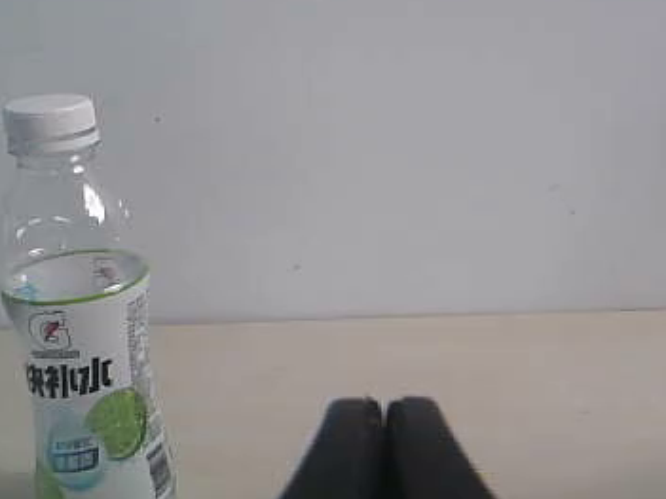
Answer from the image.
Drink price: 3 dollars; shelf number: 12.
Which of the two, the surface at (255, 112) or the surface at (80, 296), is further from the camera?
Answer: The surface at (255, 112)
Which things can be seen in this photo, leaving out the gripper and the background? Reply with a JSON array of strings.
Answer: ["plastic bottle with a white cap"]
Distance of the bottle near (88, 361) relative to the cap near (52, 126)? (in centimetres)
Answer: Around 10.8 centimetres
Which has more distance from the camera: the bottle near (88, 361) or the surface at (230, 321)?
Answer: The surface at (230, 321)
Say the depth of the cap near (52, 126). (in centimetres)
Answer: Around 41.3 centimetres
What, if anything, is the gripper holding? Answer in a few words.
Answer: Nothing
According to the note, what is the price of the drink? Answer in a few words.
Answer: 3 dollars
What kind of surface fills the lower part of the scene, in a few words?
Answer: A pale, light-brown flat surface
